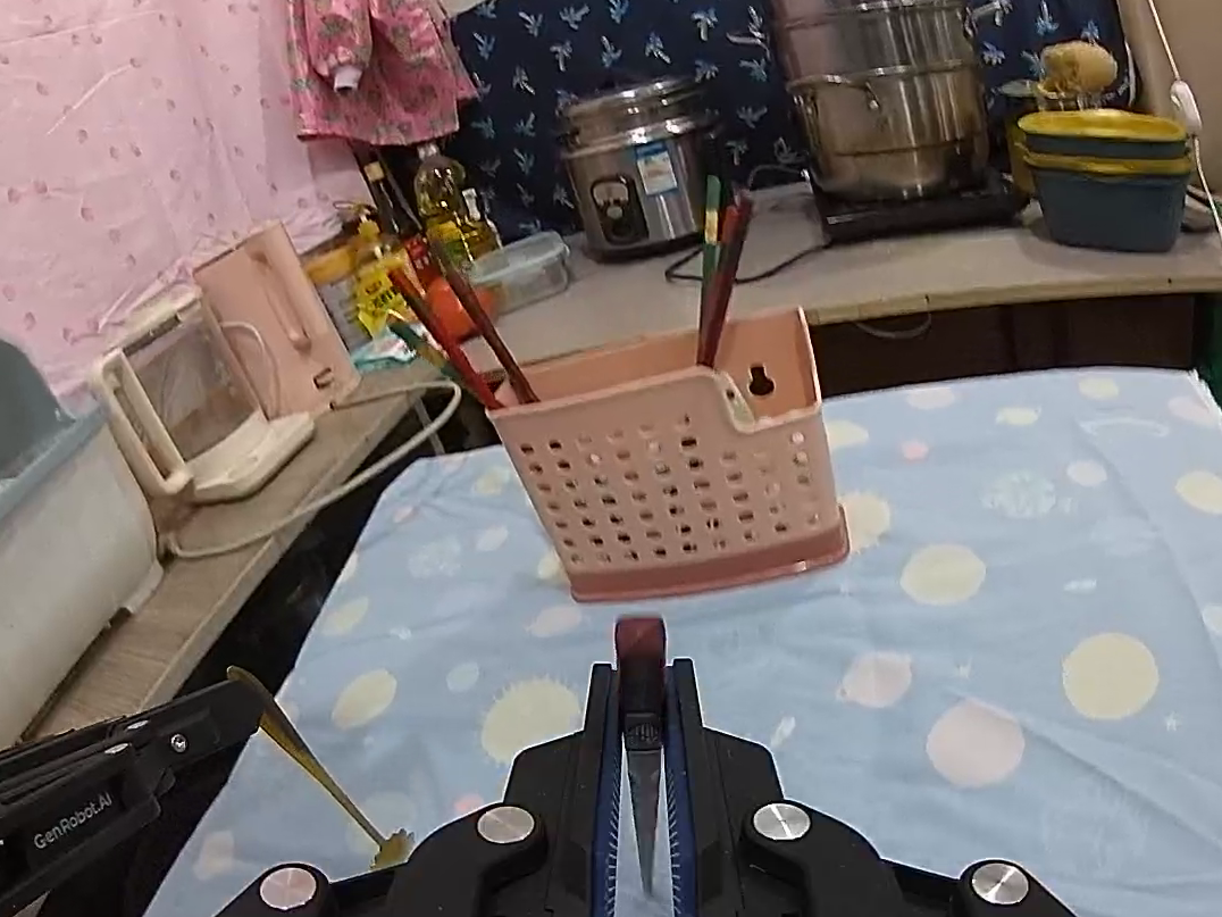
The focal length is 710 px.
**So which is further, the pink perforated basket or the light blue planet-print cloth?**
pink perforated basket

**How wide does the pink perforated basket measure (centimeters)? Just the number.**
18.0

